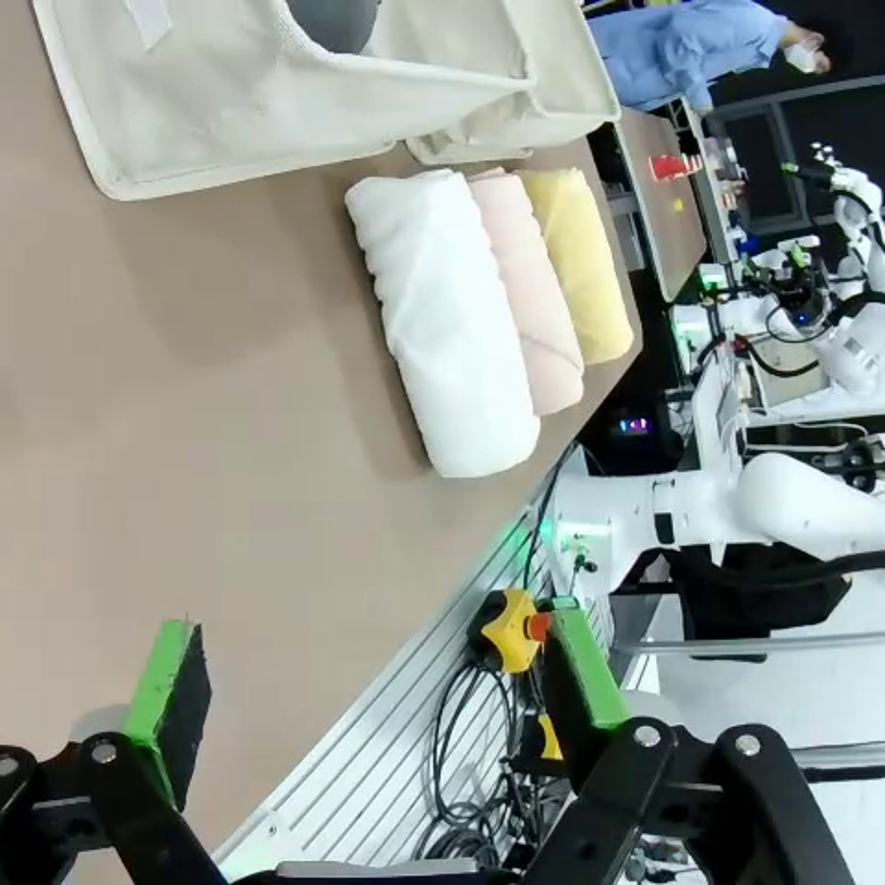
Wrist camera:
Question: Is the white towel near (450, 330) more than 1.8 in wide from edge to edge?
Answer: Yep

Question: Work out the camera-relative left/right, up/down and forward/back move that takes the peach towel near (544, 327) to the spot where the yellow towel near (561, 198) is.
Answer: 2.0 in to the right, 6.2 in up, 3.7 in forward

Question: Compared with the white towel near (450, 330), is the yellow towel near (561, 198) closer to the camera or farther from it?
Answer: Farther

